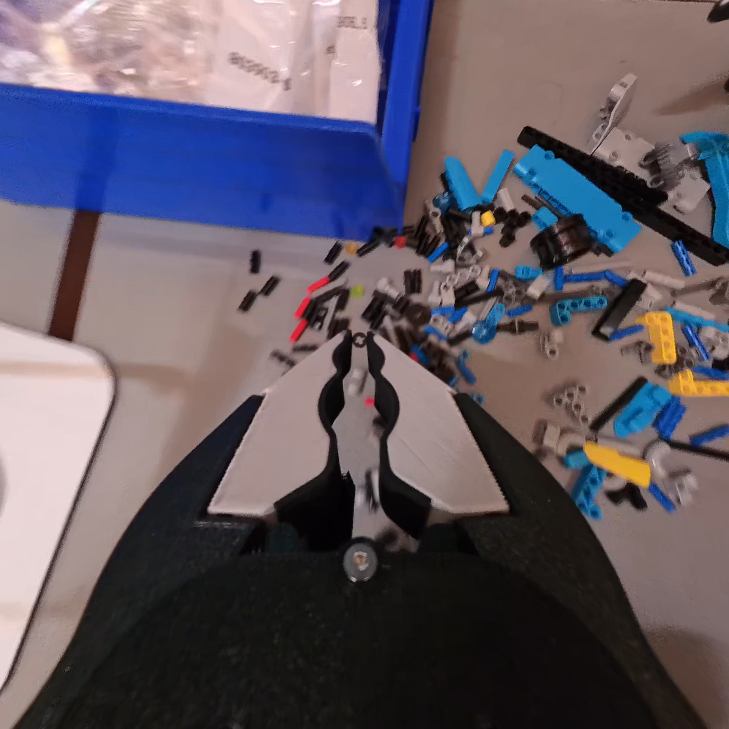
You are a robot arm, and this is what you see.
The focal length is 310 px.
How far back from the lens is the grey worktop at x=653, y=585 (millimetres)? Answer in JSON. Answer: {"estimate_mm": 178}
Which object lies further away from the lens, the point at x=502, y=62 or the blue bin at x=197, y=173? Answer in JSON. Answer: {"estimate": "point at x=502, y=62"}
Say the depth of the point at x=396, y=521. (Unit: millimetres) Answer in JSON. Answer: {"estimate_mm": 78}
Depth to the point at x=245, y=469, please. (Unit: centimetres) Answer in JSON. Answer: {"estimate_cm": 7.2}
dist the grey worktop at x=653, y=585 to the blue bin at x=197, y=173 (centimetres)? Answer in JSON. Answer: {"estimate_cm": 33.6}
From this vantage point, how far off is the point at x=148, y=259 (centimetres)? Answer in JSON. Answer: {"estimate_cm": 21.2}
